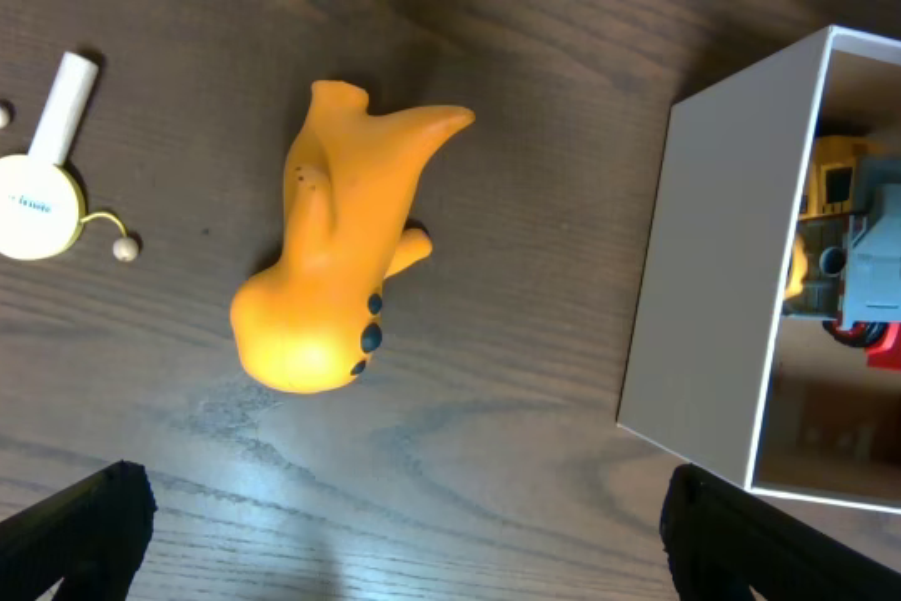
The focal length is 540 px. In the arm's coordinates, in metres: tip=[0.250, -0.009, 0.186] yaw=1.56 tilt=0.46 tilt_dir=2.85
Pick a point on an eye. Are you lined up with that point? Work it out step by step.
Eye: at (371, 334)
Spot straight below the gripper: (351, 374)
Offset right in the image ≈ 0.009 m
Offset up in the image ≈ 0.017 m
Image right, in the arm's axes = (cos(yaw), sin(yaw)) = (cos(1.56), sin(1.56)) = (0.011, 1.000)
Image up, in the arm's axes = (-sin(yaw), cos(yaw)) = (-1.000, 0.011)
Move = offset right * image right + offset up * image up = 0.009 * (0.011, 1.000) + 0.017 * (-1.000, 0.011) = (-0.017, 0.009) m
Target = tip + move = (0.250, -0.009) + (-0.017, 0.009) = (0.233, 0.000) m
Length of the move = sqrt((-0.017)^2 + 0.009^2) = 0.019 m
Lined up (within 0.02 m)? 0.019 < 0.02, so yes
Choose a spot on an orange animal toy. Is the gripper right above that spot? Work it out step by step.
Orange animal toy: at (307, 303)
Spot straight below the gripper: (351, 374)
Offset right in the image ≈ -0.018 m
Offset up in the image ≈ 0.031 m
Image right, in the arm's axes = (cos(yaw), sin(yaw)) = (cos(1.56), sin(1.56)) = (0.011, 1.000)
Image up, in the arm's axes = (-sin(yaw), cos(yaw)) = (-1.000, 0.011)
Move = offset right * image right + offset up * image up = -0.018 * (0.011, 1.000) + 0.031 * (-1.000, 0.011) = (-0.031, -0.018) m
Target = tip + move = (0.250, -0.009) + (-0.031, -0.018) = (0.219, -0.027) m
Length of the move = sqrt((-0.031)^2 + (-0.018)^2) = 0.036 m
Lined up (within 0.02 m)? 0.036 >= 0.02, so no
